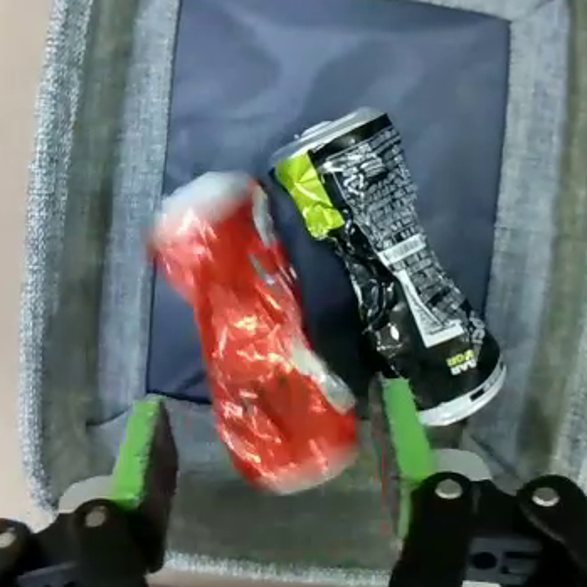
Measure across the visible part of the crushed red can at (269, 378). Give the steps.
Actual span ≈ 12.7 cm
Edges: (186, 186), (316, 485)
Span in pixels = √((316 - 186)² + (485 - 186)²) = 326 px
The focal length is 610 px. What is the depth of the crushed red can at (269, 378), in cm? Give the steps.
Depth = focal length · actual span / span in pixels = 610 · 12.7 / 326 = 23.8 cm
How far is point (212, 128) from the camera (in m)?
0.282
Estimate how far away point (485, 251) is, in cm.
27.8
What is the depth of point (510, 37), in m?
0.262
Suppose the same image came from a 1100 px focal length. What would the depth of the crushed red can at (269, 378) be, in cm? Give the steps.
Depth = focal length · actual span / span in pixels = 1100 · 12.7 / 326 = 42.9 cm
